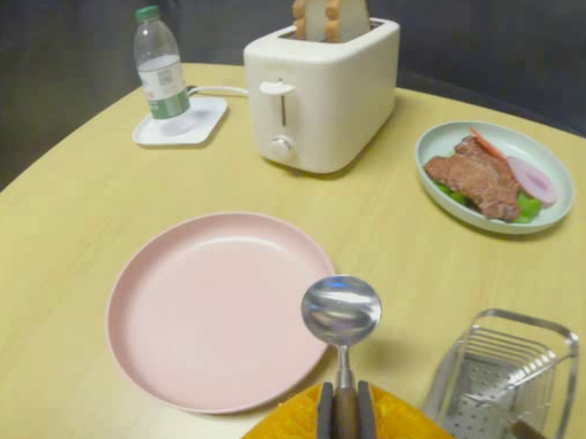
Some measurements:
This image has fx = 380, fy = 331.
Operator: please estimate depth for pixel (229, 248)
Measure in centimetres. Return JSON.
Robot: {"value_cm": 38.0}
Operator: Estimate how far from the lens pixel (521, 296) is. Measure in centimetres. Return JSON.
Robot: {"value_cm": 31.0}
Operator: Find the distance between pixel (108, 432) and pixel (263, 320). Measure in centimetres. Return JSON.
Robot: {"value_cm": 19.6}
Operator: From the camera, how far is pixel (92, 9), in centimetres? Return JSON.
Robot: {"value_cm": 70.1}
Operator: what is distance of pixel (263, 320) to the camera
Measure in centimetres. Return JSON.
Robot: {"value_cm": 32.0}
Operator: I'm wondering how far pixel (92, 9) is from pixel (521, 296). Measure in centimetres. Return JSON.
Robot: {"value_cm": 110.1}
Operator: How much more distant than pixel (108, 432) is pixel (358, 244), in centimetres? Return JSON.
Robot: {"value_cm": 12.8}
